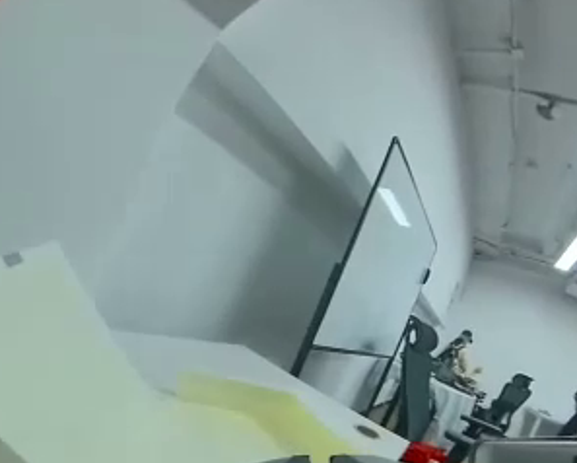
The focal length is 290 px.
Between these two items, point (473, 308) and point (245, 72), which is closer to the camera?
point (245, 72)

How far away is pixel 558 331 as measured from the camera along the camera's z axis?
3.303m

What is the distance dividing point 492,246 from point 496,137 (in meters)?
2.527

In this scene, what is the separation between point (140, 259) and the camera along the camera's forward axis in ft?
2.612

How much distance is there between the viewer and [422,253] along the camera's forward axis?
176.1 centimetres

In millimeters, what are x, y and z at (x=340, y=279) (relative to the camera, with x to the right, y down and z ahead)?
(191, 170, 1048)

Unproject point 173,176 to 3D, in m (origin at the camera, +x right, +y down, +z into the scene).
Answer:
(-0.322, -0.165, 0.836)

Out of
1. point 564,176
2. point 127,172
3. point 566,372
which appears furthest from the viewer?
point 566,372

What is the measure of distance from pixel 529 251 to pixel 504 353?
1726 mm

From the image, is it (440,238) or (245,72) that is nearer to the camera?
(245,72)

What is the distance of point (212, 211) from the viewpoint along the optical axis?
3.135 feet

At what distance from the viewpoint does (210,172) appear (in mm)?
926

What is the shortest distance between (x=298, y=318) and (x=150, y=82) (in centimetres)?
115.7

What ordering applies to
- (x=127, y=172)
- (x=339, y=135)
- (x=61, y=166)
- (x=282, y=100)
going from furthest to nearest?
(x=339, y=135) > (x=282, y=100) > (x=127, y=172) > (x=61, y=166)

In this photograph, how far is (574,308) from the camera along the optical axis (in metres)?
3.345

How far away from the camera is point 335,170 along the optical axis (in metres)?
1.160

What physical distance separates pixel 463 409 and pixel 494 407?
1.182 m

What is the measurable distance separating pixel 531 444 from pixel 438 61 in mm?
2216

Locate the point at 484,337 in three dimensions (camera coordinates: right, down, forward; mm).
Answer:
(3141, 1542, 3844)

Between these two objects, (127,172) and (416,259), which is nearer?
(127,172)

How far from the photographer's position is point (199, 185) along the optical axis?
0.903m

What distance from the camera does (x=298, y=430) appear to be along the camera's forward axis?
378mm

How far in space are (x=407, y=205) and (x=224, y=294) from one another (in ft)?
3.103
